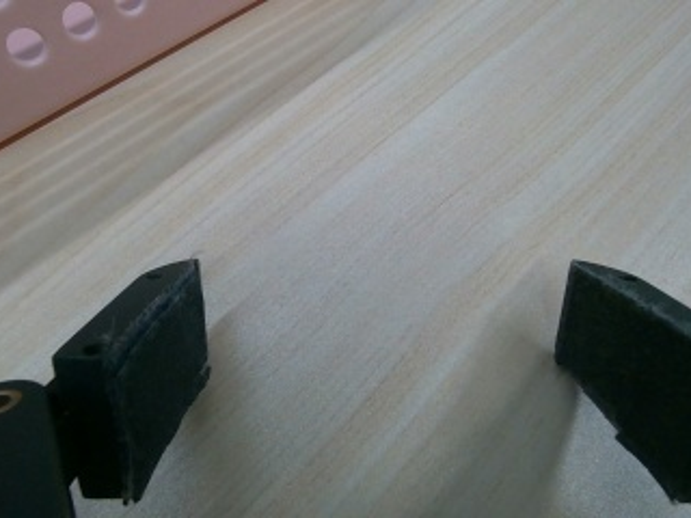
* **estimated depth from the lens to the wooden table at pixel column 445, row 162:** 13.1cm
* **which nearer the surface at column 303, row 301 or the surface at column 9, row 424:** The surface at column 9, row 424
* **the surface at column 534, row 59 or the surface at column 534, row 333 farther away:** The surface at column 534, row 59
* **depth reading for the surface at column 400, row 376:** 10.2cm
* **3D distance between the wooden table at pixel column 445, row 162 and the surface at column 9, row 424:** 11.2cm
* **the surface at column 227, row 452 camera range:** 9.5cm
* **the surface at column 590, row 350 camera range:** 8.4cm
